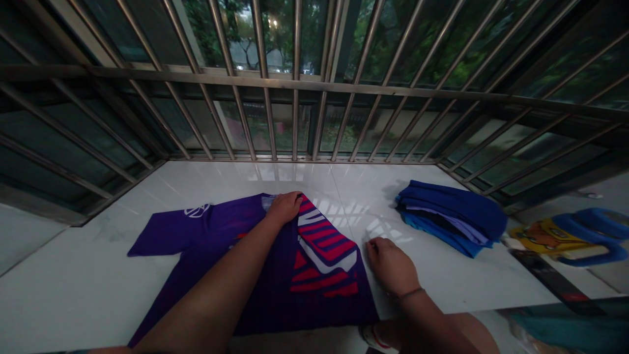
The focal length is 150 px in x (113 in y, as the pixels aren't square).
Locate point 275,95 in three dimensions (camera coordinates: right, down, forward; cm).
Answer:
(-12.9, -37.5, 56.7)

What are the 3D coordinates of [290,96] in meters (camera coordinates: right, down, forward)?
(-0.075, -0.387, 0.591)

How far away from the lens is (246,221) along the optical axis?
483 mm

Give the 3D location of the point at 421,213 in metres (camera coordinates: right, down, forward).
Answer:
(0.361, 0.176, 0.494)

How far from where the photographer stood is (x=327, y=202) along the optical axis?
3.686 ft

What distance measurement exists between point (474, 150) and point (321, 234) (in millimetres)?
875

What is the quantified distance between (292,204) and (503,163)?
3.025ft

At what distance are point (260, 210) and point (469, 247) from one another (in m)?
0.65

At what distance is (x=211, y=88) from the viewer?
0.50 m

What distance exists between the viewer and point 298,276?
0.36 m

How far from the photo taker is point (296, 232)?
464 millimetres

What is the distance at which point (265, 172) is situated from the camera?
2.857 ft

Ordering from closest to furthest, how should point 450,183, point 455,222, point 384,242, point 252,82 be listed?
point 384,242 → point 455,222 → point 252,82 → point 450,183

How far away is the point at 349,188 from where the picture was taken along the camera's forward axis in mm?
987

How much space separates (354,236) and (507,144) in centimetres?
78.5

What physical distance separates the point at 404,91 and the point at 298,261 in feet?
2.56

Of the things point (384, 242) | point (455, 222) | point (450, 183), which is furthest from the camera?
point (450, 183)

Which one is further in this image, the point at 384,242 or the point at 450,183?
the point at 450,183

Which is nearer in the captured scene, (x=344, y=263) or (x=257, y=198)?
(x=344, y=263)

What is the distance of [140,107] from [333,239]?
937 mm

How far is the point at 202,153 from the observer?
2.617 ft

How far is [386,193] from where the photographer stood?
2.106 ft

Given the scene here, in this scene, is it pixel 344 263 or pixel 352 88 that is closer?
pixel 344 263
